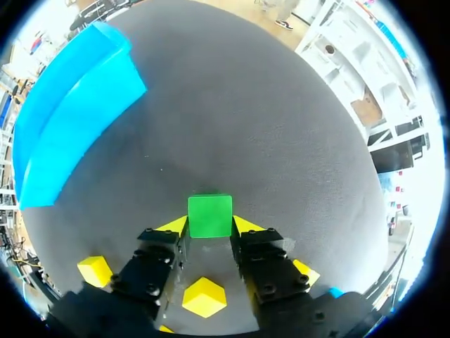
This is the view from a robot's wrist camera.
* **the green cube span across:** 3.0 cm
* **distance camera to the green cube:** 9.3 cm
